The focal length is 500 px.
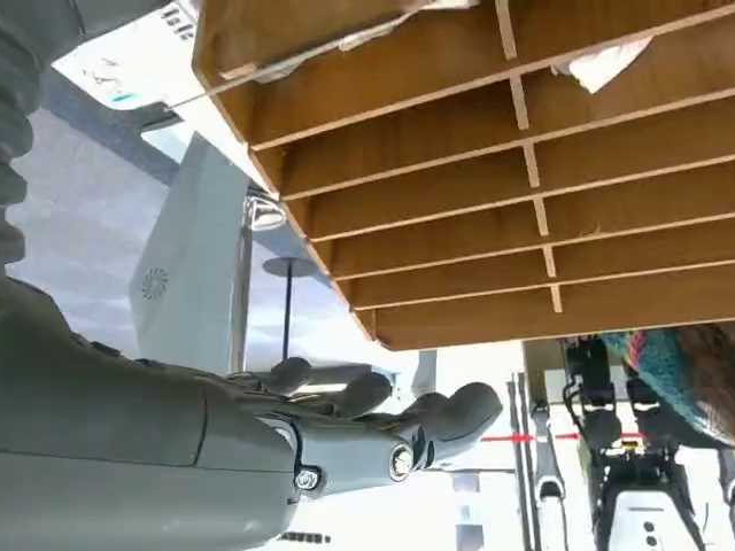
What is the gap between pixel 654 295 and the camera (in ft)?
0.763

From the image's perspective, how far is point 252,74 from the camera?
6.73 inches

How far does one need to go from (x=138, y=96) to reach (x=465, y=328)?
201mm

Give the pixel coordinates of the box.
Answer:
(555, 172)

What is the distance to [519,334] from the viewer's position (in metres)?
0.249

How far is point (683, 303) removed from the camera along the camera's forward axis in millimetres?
227

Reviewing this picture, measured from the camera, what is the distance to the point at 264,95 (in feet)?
0.636

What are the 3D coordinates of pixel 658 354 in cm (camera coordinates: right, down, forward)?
(50.1, 13.6, 86.4)

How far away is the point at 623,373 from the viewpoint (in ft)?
6.491

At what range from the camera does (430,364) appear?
12.084 ft

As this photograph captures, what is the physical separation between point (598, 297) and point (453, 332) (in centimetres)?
7.2

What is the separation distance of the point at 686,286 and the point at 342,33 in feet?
0.617

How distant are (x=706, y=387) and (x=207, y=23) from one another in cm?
91.9

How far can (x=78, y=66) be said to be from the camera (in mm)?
218

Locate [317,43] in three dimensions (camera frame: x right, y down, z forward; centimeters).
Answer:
(-1.6, -7.5, 15.9)
